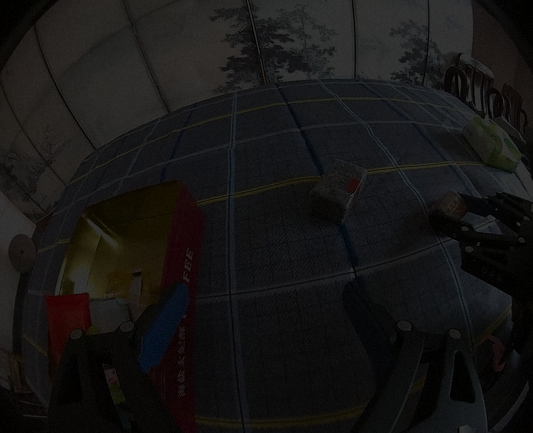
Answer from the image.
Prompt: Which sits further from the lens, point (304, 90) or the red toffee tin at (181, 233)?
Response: Point (304, 90) lies farther out.

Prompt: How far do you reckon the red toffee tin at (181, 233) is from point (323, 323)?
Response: Around 13.0 cm.

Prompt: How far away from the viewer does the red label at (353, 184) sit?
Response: Approximately 16.9 cm.

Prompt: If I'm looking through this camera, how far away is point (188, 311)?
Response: Estimated at 14.3 cm.

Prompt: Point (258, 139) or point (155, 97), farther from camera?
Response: Looks like point (155, 97).

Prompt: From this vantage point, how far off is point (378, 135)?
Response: 24.7 cm.

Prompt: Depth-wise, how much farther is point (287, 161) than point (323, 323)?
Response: Just about 10.2 cm.

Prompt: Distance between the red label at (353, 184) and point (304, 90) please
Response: Best guess: 32.5 cm.

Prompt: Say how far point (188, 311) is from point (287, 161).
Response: Around 19.3 cm, point to point.

